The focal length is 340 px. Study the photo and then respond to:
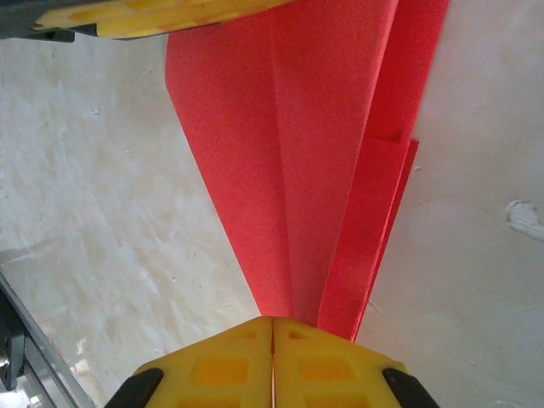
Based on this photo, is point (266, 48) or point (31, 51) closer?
point (266, 48)

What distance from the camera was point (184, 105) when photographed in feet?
0.42

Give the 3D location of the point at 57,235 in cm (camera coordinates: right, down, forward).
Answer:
(-13.8, 1.8, 21.3)

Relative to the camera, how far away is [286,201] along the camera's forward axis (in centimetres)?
10.3

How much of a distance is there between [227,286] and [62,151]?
14.3 centimetres

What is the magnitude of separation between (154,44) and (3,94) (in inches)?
7.33

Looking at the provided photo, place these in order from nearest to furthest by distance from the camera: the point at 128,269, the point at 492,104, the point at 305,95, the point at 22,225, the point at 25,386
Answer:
the point at 492,104
the point at 305,95
the point at 128,269
the point at 22,225
the point at 25,386

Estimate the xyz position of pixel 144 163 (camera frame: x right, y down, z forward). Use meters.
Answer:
(-0.056, -0.019, 0.147)

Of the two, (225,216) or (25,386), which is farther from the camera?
(25,386)

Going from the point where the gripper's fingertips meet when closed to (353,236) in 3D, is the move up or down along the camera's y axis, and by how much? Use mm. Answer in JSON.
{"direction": "up", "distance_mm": 27}

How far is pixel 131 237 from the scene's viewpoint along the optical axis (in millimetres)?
160

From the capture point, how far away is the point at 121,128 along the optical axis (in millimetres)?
156

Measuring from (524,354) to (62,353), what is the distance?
265 mm

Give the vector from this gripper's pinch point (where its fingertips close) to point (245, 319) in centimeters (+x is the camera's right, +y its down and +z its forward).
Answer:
(-1.0, 0.5, 2.8)

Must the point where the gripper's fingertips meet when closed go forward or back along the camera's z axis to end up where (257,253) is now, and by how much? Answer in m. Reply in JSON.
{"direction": "forward", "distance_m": 0.020}

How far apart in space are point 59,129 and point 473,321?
0.22 m

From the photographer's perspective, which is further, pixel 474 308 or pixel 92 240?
pixel 92 240

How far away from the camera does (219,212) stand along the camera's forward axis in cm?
12.3

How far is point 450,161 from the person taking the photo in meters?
0.08

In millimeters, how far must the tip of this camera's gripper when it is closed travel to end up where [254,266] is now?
27

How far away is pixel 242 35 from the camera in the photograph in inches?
4.11

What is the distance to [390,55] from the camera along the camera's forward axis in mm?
79

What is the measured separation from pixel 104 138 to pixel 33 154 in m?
0.10

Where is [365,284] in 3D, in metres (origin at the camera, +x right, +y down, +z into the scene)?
(0.025, 0.021, 0.090)

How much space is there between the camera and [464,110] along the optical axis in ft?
0.24

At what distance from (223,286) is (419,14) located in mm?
104

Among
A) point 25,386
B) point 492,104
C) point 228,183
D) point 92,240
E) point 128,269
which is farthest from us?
point 25,386
